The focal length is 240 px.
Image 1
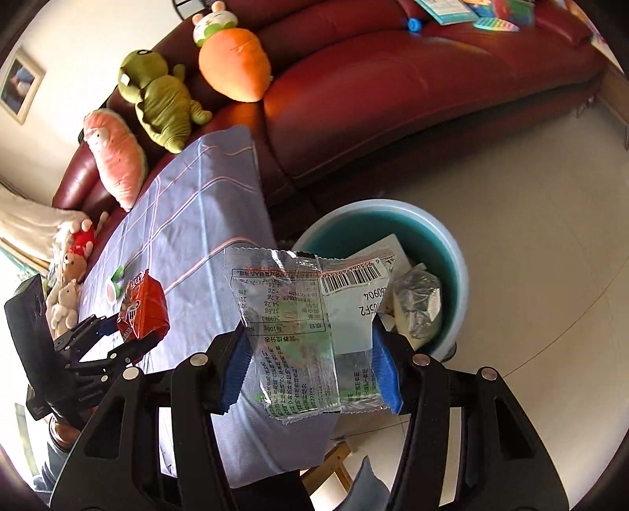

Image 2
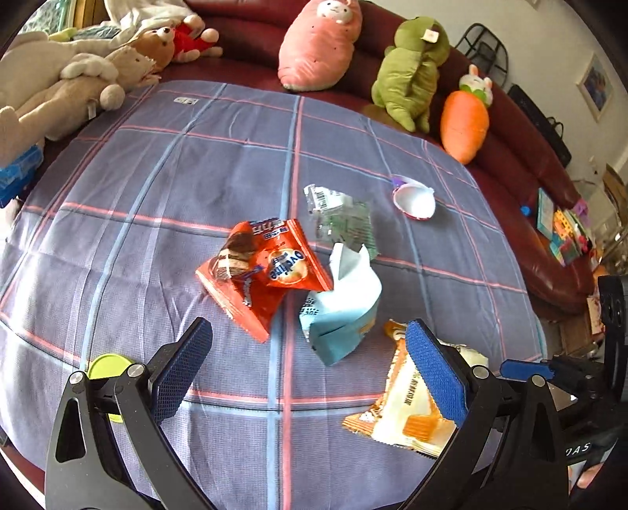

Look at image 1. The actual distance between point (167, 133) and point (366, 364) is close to 925 mm.
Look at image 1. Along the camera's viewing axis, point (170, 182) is 517 mm out.
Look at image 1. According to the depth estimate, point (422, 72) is 402 mm from the camera.
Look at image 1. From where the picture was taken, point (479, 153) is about 693 mm away.
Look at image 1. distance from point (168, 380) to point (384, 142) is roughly 576 mm
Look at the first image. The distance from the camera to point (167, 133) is 679 mm.
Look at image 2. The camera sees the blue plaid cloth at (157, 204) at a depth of 217 mm.
